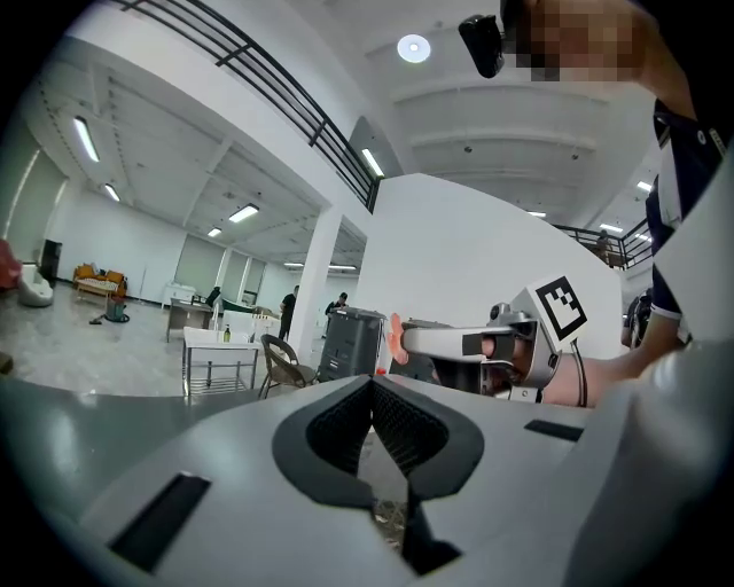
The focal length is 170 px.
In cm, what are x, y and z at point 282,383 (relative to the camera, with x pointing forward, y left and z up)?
(112.9, 63.9, -68.2)

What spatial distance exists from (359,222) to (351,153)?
1.235m

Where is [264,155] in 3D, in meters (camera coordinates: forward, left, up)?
(1.278, 1.016, 1.343)

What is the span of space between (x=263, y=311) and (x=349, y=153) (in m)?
5.208

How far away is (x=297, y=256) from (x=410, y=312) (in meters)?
4.266

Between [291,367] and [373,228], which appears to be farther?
[373,228]

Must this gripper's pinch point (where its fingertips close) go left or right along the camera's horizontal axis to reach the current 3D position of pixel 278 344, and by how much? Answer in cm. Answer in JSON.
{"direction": "left", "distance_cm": 84.6}

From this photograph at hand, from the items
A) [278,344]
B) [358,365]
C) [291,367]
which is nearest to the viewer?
[291,367]

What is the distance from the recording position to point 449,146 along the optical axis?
12.050ft

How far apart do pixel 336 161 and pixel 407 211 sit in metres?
1.373

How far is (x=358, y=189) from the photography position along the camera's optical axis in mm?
2757

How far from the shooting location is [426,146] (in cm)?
390.6

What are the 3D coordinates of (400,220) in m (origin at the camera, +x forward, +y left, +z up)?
(2.667, -0.527, 1.166)

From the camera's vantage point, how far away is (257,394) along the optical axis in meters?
1.357

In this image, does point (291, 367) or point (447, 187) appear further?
point (447, 187)

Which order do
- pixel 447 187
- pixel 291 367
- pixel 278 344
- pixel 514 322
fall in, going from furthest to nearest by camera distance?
1. pixel 447 187
2. pixel 278 344
3. pixel 291 367
4. pixel 514 322

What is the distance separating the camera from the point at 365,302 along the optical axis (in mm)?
2664

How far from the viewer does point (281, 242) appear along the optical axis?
4456mm

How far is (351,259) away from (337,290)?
1.269 metres

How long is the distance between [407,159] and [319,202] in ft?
11.808

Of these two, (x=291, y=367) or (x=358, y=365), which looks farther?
(x=358, y=365)

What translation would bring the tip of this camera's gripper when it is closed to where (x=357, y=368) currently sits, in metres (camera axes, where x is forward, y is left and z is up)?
(1.582, 0.122, -0.732)

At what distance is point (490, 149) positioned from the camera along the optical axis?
3286 mm

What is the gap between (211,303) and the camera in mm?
4265

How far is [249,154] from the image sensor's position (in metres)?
1.489

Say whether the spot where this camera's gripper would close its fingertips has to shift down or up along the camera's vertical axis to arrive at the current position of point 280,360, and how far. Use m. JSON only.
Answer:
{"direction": "down", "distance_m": 0.424}

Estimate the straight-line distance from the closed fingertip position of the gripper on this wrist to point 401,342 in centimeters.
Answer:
6.9
